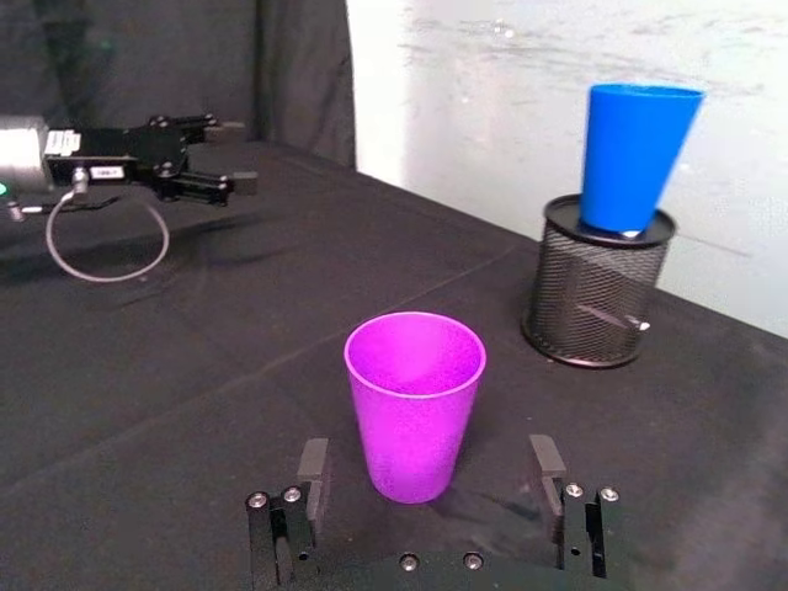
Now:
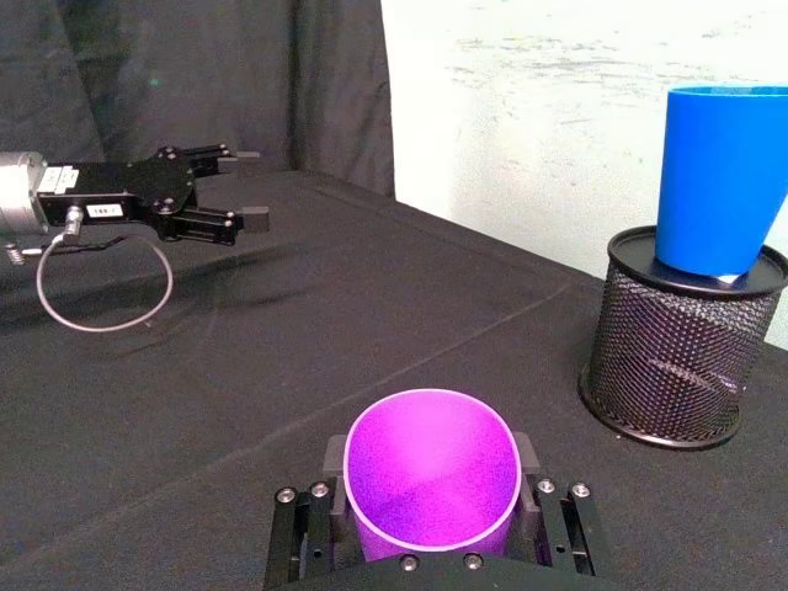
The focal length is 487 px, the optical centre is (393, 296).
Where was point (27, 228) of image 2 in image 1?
[34, 187]
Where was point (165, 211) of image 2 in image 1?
[165, 174]
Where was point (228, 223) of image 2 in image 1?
[222, 186]
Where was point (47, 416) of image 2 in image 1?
[65, 354]
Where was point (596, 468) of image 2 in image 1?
[532, 382]
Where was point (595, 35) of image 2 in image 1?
[542, 24]
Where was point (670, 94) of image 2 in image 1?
[591, 90]
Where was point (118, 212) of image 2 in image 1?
[120, 174]
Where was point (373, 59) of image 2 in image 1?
[336, 35]
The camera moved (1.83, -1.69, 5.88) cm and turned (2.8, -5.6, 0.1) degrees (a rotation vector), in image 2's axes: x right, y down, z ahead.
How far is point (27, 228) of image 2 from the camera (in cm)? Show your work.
Same point in image 1: (34, 187)
Lens distortion: small
Without the rotation = (34, 187) rotated by (-2.8, 5.6, -0.1) degrees = (105, 218)
Disparity in x = 105 - 27 = 78 px
Pixels from centre = 105 - 393 = -288 px
Depth = (focal length * move right - pixels from centre * move ahead) / disparity = (487 * 1.83 - (-288) * 5.88) / 78 = (891.21 - (-1693.44)) / 78 = 2584.65 / 78 = 33.1 cm
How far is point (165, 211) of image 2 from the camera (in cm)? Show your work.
Same point in image 1: (165, 174)
Lens distortion: small
Without the rotation = (165, 174) rotated by (-2.8, 5.6, -0.1) degrees = (223, 204)
Disparity in x = 223 - 165 = 58 px
Pixels from centre = 223 - 393 = -170 px
Depth = (focal length * move right - pixels from centre * move ahead) / disparity = (487 * 1.83 - (-170) * 5.88) / 58 = (891.21 - (-999.6)) / 58 = 1890.81 / 58 = 32.6 cm
